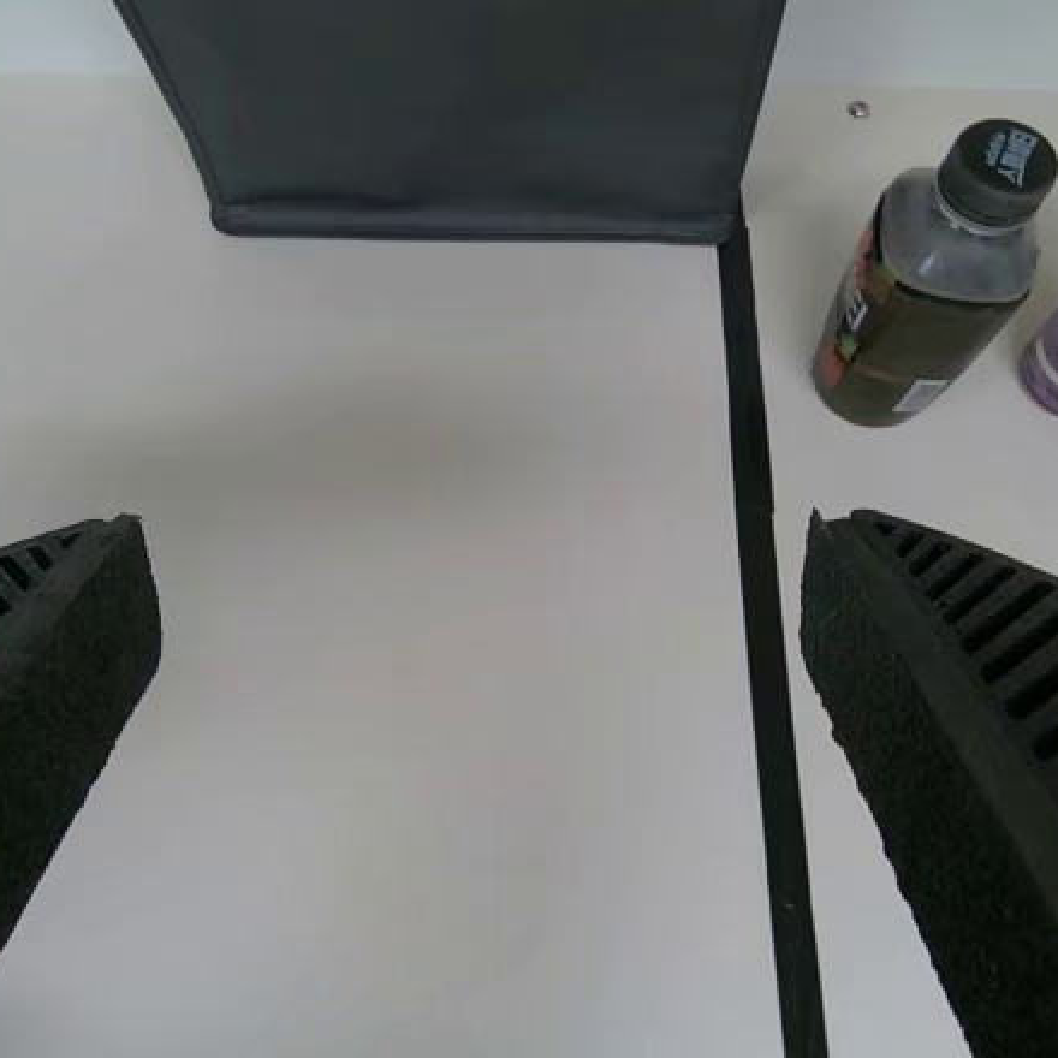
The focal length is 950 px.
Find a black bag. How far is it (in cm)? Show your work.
Pixel: (378, 70)
Edges: (155, 73), (765, 73)
Apparent size = 765 − 155 = 610 px
True size ≈ 29.3 cm
Distance from the camera = focal length × true size ÷ apparent size = 950 × 29.3 ÷ 610 = 45.6 cm
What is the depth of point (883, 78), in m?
0.60
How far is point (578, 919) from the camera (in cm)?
39.3
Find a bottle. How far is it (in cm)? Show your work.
Pixel: (943, 265)
Edges: (862, 235), (1013, 311)
Apparent size = √((1013 − 862)² + (311 − 235)²) = 169 px
True size ≈ 7.0 cm
Distance from the camera = focal length × true size ÷ apparent size = 950 × 7.0 ÷ 169 = 39.3 cm
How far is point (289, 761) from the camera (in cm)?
41.8
